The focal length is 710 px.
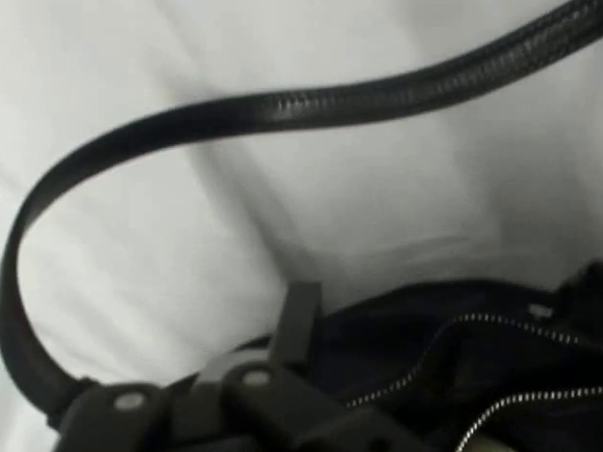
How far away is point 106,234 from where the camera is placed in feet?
1.086

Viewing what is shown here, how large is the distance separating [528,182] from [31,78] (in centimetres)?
20.8

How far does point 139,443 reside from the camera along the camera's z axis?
102 mm

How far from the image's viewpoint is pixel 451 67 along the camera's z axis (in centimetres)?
23.8

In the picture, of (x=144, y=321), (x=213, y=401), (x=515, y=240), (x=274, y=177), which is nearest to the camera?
(x=213, y=401)

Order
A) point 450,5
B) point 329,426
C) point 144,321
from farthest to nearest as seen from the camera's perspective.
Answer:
1. point 144,321
2. point 450,5
3. point 329,426

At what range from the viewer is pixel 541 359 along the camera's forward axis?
215 mm

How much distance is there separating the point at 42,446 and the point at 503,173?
0.303 m

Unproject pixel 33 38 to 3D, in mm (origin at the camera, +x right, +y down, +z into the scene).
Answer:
(-108, -77, 301)

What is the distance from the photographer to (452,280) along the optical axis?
269 millimetres

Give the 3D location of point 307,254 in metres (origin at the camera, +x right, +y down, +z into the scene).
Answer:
(0.003, 0.011, 0.294)

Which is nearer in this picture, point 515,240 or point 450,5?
point 450,5

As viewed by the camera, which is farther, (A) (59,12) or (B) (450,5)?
(A) (59,12)

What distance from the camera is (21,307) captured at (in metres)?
0.215

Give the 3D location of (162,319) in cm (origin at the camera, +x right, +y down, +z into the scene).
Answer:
(-6.3, 4.3, 33.9)

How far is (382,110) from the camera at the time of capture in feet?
0.832

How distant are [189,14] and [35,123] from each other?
95mm

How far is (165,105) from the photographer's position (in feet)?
0.951

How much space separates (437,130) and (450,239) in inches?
1.70

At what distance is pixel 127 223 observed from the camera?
32.4 cm

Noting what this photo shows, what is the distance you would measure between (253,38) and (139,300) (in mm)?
141

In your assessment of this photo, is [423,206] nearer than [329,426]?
No

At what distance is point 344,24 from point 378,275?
99 mm
